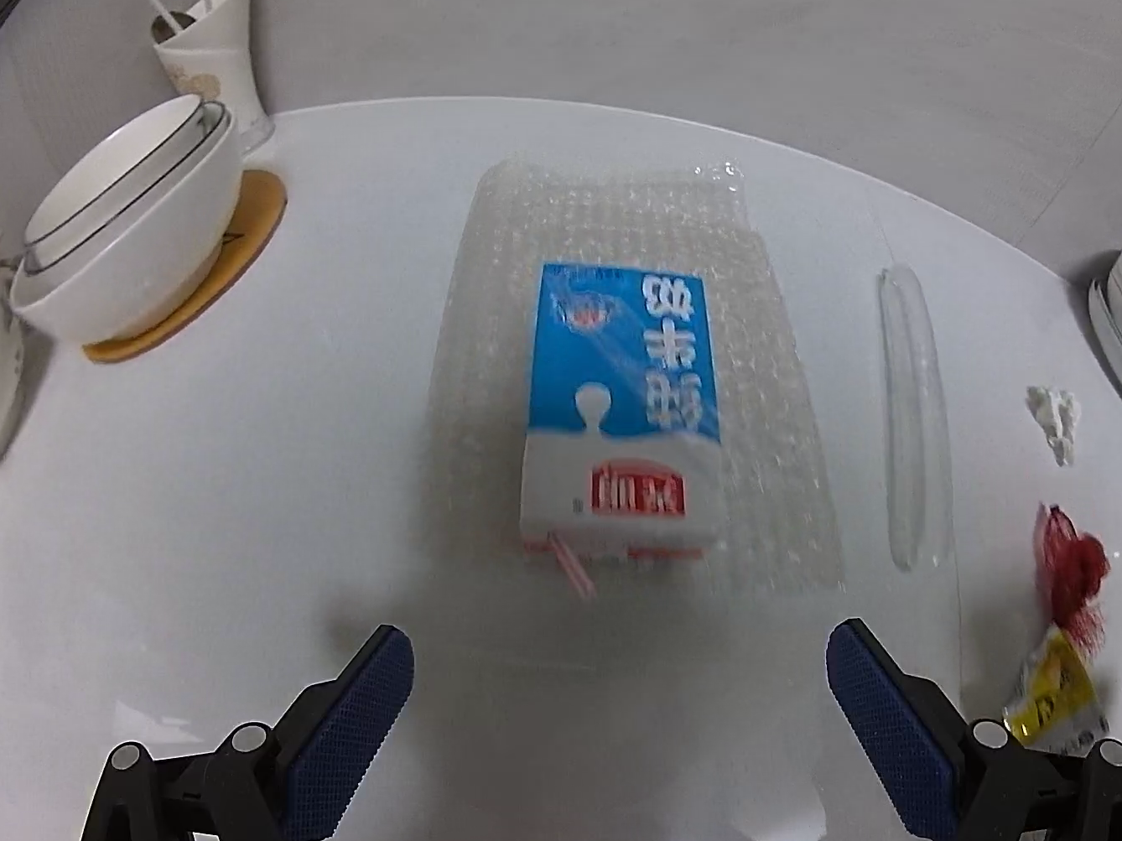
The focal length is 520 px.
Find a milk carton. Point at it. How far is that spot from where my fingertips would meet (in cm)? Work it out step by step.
Where the fingertips would meet: at (615, 626), depth ≈ 13.1 cm
Milk carton: at (624, 411), depth ≈ 16.5 cm
Ahead = object depth - fingertip depth = 16.5 - 13.1 = 3.4 cm
Right of the fingertips ≈ 0.3 cm
Down from the fingertips ≈ -6.1 cm
Distance = √(ahead² + right² + down²) = √(3.4² + 0.3² + (-6.1)²) = 7.0 cm
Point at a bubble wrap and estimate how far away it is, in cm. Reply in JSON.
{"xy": [685, 222], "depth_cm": 27.3}
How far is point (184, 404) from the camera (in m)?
0.193
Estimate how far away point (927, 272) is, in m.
0.301
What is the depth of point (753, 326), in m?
0.247
